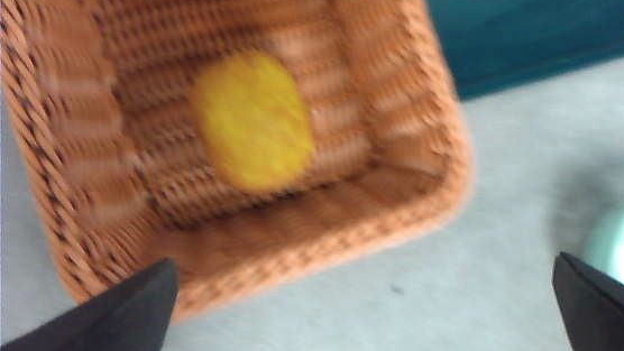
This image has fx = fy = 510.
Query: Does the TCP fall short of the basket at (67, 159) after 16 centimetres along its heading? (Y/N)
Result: N.
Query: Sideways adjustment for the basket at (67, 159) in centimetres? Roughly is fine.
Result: Left by 13 centimetres.
